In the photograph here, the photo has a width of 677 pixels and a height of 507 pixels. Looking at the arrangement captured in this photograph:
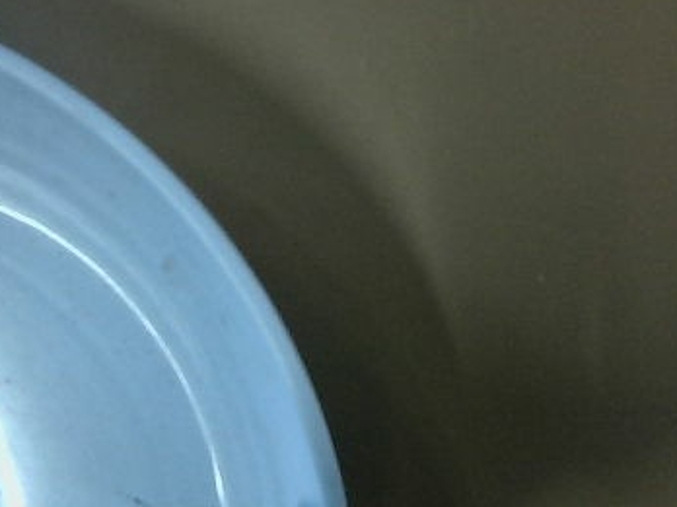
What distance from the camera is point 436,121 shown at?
0.490 feet

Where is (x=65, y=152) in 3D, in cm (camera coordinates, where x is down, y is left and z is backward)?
(-1.7, 4.6, -15.1)

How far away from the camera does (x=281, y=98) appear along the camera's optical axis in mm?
151

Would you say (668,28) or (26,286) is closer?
(668,28)

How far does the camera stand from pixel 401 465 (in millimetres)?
163

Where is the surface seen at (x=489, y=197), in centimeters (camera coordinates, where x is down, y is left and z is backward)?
(-0.9, -2.5, -15.1)

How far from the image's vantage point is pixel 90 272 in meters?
0.161

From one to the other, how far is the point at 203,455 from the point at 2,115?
71 millimetres

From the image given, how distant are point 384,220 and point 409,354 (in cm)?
2.4

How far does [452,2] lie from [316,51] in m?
0.023

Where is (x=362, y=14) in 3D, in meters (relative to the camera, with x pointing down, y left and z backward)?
(-0.039, -0.004, -0.147)

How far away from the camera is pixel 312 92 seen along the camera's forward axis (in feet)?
0.493

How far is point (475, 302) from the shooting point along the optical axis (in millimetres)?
155

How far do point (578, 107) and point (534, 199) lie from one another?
16 millimetres

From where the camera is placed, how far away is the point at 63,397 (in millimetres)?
167

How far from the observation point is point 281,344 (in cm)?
14.8

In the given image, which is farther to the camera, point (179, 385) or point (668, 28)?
point (179, 385)

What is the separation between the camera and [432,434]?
0.529 feet

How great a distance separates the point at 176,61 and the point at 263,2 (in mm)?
18

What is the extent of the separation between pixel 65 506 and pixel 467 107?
107 mm
